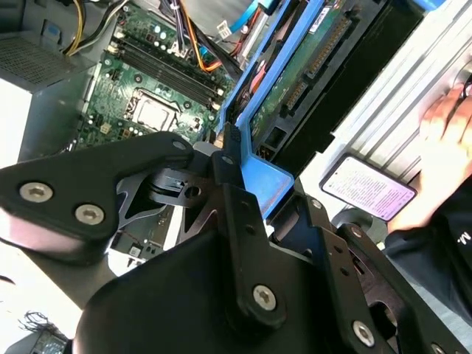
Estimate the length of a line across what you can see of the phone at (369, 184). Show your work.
True span ≈ 7.7 cm
Edges: (358, 207), (378, 169)
Span in pixels = √((378 − 358)² + (207 − 169)²) = 43 px
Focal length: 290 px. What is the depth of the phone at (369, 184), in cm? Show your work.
Distance = focal length × true span / span in pixels = 290 × 7.7 / 43 = 51.9 cm
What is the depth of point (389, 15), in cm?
10.3
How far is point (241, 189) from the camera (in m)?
0.096
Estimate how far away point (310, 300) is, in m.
0.077
